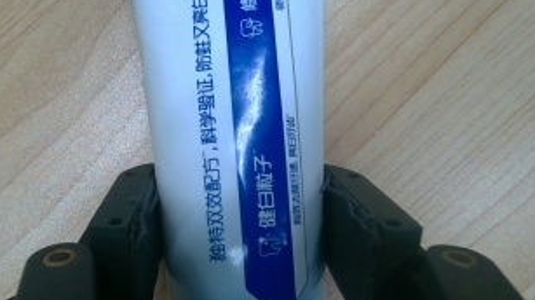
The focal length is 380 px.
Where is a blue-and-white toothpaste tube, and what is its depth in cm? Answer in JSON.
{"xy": [230, 42], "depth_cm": 7.3}
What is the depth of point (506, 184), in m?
0.11
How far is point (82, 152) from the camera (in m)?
0.11
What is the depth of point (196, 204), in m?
0.08
